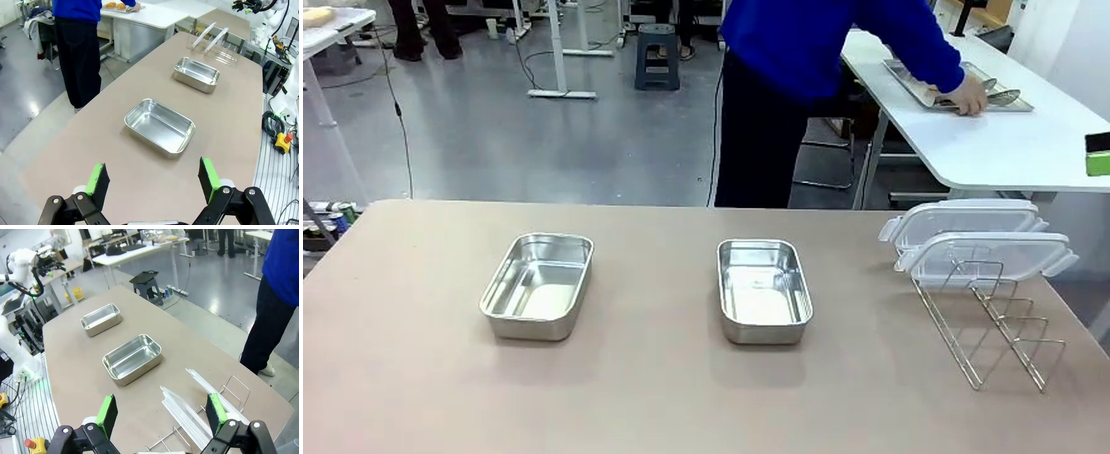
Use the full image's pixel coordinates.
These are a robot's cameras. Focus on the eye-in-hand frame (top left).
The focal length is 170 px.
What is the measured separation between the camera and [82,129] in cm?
49.7

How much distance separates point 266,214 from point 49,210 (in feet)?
0.39

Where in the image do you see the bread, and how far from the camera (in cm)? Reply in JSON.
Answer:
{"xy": [121, 6], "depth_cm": 139.5}

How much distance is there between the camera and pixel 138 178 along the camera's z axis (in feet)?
1.38

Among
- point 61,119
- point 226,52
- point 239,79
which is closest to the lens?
point 239,79

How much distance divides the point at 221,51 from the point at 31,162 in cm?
108.0

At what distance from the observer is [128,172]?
1.402ft

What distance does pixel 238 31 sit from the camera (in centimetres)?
158.2

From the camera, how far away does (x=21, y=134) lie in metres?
1.44

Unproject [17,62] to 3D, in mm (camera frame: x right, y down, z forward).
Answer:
(-2340, -937, 2256)

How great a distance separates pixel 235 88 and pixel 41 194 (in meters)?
0.83

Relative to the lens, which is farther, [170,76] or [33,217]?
[33,217]

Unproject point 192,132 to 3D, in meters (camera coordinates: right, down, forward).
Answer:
(0.123, 0.051, 0.481)

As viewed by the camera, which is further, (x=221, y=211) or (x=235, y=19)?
(x=235, y=19)

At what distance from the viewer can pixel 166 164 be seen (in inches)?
17.78

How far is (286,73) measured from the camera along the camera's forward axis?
1.37 meters

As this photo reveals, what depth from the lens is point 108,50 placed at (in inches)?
98.39

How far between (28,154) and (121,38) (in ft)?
6.17
